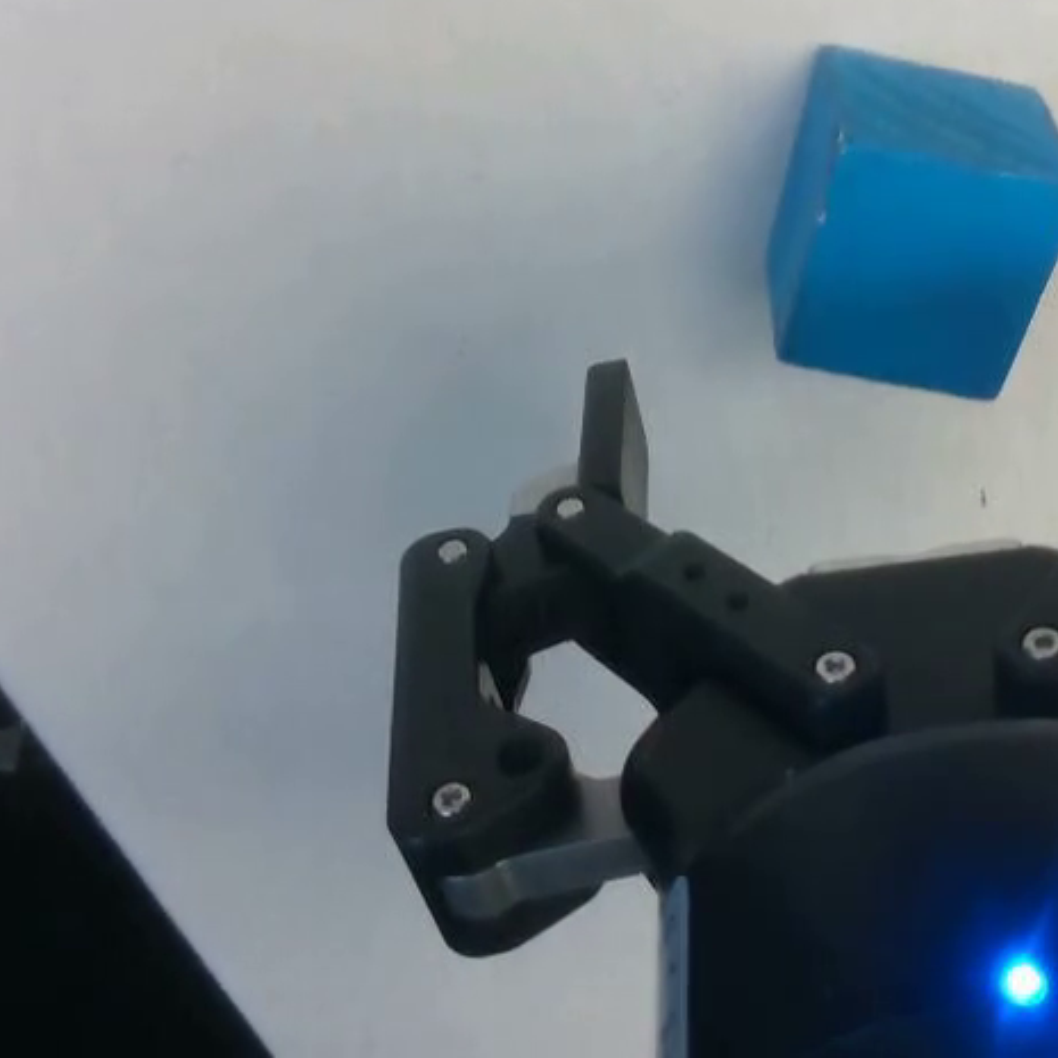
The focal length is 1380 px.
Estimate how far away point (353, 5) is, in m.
0.29
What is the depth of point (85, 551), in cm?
38.5
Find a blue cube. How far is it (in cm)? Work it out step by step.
Position in the image: (924, 221)
Edges: (887, 380), (961, 72)
Apparent size = sqrt((961 - 887)^2 + (380 - 72)^2) = 317 px
True size: about 6.7 cm
Distance = focal length * true size / apparent size = 1380 * 6.7 / 317 = 29.2 cm
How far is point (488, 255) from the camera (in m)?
0.33
